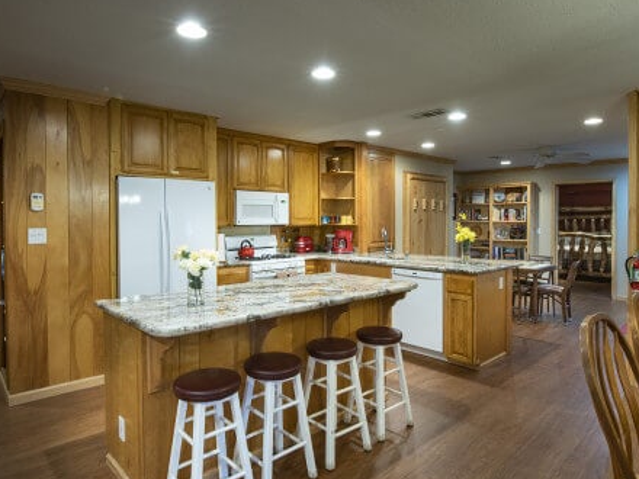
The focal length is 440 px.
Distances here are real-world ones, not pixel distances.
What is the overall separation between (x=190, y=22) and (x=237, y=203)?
2873 mm

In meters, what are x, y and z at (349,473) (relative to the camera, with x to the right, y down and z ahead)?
(0.15, 1.22, 2.33)

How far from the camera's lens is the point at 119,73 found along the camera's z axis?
3.02 m

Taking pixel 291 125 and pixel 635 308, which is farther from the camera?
pixel 291 125

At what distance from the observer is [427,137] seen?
17.9ft

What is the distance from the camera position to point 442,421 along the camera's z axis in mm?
2925

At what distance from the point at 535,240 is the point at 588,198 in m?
1.78

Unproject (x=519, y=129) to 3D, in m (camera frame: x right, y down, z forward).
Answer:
(2.29, -1.26, 5.03)

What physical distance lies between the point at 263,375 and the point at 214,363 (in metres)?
0.34

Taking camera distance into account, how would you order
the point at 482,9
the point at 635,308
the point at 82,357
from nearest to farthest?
the point at 635,308, the point at 482,9, the point at 82,357

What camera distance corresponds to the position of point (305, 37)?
2.44 metres

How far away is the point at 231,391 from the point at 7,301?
2.31 m

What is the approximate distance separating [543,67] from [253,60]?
1.93 m

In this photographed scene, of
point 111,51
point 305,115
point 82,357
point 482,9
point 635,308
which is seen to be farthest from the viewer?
point 305,115

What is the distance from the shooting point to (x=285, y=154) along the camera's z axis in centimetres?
555

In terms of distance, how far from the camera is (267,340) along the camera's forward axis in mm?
2510

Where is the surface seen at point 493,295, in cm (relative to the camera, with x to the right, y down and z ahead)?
(160, 51, 407)

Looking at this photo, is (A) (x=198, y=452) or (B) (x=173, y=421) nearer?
(A) (x=198, y=452)

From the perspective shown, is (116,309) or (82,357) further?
(82,357)

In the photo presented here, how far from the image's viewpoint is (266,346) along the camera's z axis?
2505mm

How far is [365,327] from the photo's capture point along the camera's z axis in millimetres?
2919

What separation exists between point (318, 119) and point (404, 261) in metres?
1.72

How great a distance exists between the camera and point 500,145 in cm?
607
